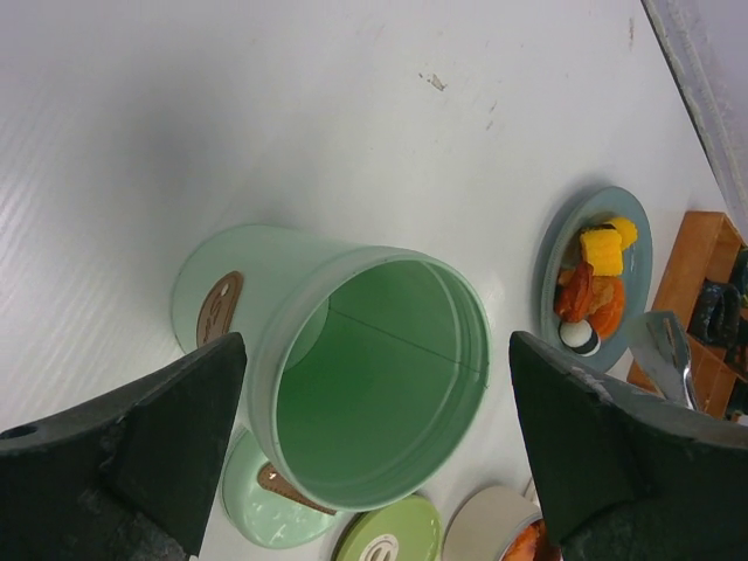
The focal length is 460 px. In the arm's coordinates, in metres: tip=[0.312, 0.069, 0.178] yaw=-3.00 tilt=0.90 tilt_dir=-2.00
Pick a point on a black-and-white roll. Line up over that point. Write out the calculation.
Black-and-white roll: at (575, 337)
Spot straight below the gripper: (226, 277)
Gap right in the image ≈ 0.349 m
Gap up in the image ≈ -0.094 m
Image right, in the arm's axes = (cos(yaw), sin(yaw)) = (cos(-3.00), sin(-3.00)) = (-0.990, -0.141)
Image up, in the arm's axes = (-sin(yaw), cos(yaw)) = (0.141, -0.990)
Move = gap right × image right + gap up × image up = 0.349 × (-0.990, -0.141) + (-0.094) × (0.141, -0.990) = (-0.359, 0.044) m
Target = tip + move = (0.312, 0.069) + (-0.359, 0.044) = (-0.047, 0.113) m
Distance to move = √((-0.359)² + 0.044²) = 0.362 m
Lined up before moving (within 0.02 m)? 0.362 ≥ 0.02, so no
